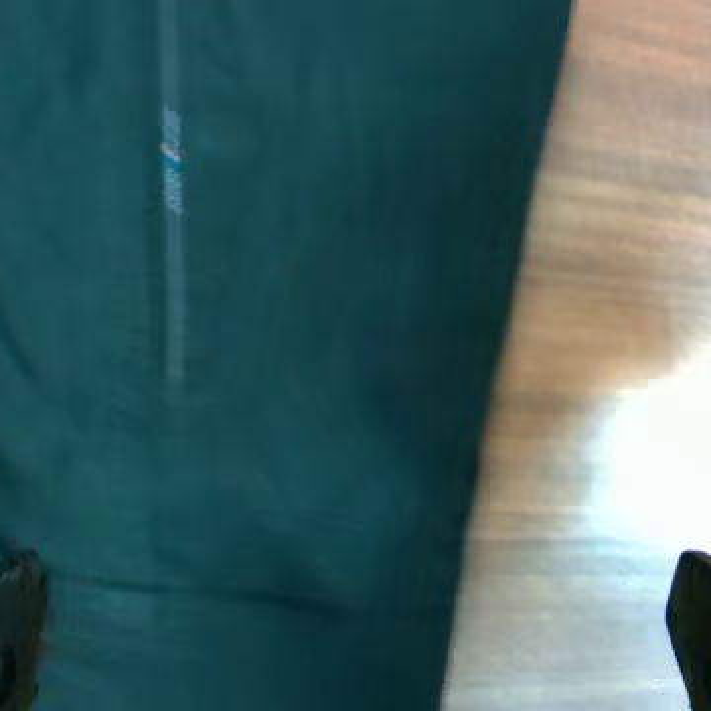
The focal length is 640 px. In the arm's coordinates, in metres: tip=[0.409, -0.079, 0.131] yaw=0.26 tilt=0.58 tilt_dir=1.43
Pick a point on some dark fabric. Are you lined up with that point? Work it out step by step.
Dark fabric: pixel (133, 289)
Spot straight below the gripper: (265, 475)
Offset right in the image ≈ -0.048 m
Offset up in the image ≈ 0.065 m
Image right, in the arm's axes = (cos(yaw), sin(yaw)) = (cos(0.26), sin(0.26)) = (0.966, 0.257)
Image up, in the arm's axes = (-sin(yaw), cos(yaw)) = (-0.257, 0.966)
Move = offset right * image right + offset up * image up = -0.048 * (0.966, 0.257) + 0.065 * (-0.257, 0.966) = (-0.063, 0.050) m
Target = tip + move = (0.409, -0.079) + (-0.063, 0.050) = (0.346, -0.029) m
Length of the move = sqrt((-0.063)^2 + 0.050^2) = 0.080 m
Lined up (within 0.02 m)? 0.080 >= 0.02, so no
